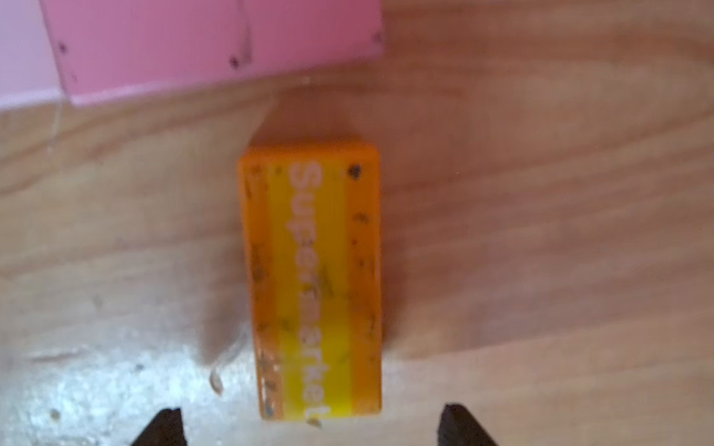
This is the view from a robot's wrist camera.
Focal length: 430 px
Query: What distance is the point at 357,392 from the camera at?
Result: 9.9 cm.
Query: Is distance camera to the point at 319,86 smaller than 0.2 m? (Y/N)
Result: Y.
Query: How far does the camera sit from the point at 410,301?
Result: 11.3 cm.
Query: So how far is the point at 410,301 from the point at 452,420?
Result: 2.7 cm.
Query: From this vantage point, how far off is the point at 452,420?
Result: 9.6 cm.
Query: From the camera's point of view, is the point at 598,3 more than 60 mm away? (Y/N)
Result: Y.
